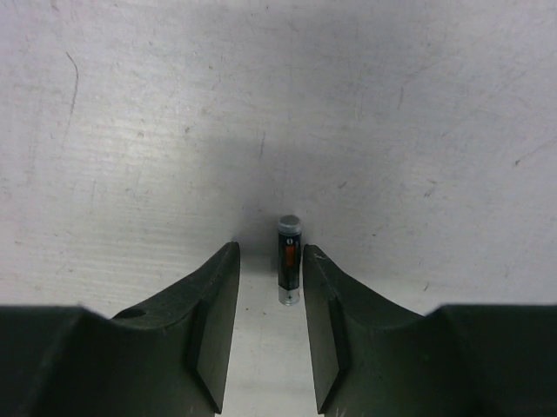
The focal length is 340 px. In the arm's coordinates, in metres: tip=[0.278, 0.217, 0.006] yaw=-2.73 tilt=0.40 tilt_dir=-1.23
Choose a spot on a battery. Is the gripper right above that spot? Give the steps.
Battery: pixel (289, 223)
Where the gripper would land: (269, 247)
Offset right in the picture ≈ 0.008 m
Offset up in the picture ≈ 0.014 m
Picture right, in the arm's axes = (cos(yaw), sin(yaw)) = (cos(-2.73), sin(-2.73)) = (-0.916, -0.400)
Picture up, in the arm's axes = (-sin(yaw), cos(yaw)) = (0.400, -0.916)
Move = offset right · picture right + offset up · picture up = 0.008 · (-0.916, -0.400) + 0.014 · (0.400, -0.916) = (-0.002, -0.016) m
Target = tip + move = (0.278, 0.217) + (-0.002, -0.016) = (0.276, 0.201) m
Length of the move = √((-0.002)² + (-0.016)²) = 0.016 m
Lined up (within 0.02 m)? 0.016 < 0.02, so yes
